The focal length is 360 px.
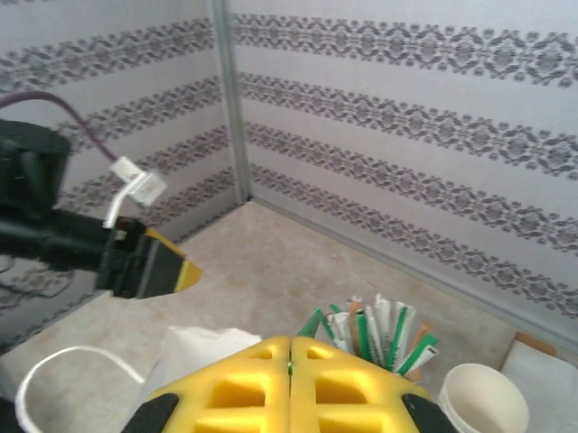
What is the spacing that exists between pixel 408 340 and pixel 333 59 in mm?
562

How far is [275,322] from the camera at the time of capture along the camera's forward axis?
0.734 metres

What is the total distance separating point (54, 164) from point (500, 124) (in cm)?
63.7

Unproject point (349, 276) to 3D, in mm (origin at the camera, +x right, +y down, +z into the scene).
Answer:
(142, 131, 830)

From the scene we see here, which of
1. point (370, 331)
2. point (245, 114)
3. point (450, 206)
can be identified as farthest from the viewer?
point (245, 114)

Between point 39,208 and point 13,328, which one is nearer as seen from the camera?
point 39,208

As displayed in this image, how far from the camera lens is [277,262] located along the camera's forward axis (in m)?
0.878

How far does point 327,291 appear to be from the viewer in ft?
2.608

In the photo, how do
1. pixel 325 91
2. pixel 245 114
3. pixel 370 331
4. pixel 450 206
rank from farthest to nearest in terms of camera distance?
1. pixel 245 114
2. pixel 325 91
3. pixel 450 206
4. pixel 370 331

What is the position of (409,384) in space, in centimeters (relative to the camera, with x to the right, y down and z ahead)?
(2.3, 3.1, 6.7)

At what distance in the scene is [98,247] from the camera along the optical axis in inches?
13.69

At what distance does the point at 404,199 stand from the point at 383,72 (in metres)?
0.272

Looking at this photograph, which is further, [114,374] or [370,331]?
[114,374]

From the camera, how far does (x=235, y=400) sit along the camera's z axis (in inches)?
2.88

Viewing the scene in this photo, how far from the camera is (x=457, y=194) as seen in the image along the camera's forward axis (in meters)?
0.699

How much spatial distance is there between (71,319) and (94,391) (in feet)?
0.659

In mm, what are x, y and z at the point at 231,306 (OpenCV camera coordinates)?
(-125, 188, 775)

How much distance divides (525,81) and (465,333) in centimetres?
46.1

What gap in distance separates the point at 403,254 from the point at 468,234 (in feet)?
0.568

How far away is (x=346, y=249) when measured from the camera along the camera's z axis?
906mm

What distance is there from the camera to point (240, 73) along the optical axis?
92.5 centimetres

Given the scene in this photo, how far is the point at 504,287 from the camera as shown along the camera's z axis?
0.724 meters

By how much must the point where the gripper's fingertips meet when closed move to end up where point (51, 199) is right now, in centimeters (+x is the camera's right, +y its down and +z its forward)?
(-21.7, -5.4, 22.7)

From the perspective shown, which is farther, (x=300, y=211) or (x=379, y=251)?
(x=300, y=211)

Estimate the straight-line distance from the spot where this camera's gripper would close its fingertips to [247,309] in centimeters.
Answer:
69.7

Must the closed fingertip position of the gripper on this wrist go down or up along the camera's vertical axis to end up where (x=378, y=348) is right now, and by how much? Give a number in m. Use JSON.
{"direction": "down", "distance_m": 0.137}

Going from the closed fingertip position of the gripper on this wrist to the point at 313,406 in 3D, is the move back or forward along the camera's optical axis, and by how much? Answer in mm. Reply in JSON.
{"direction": "back", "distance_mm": 33}
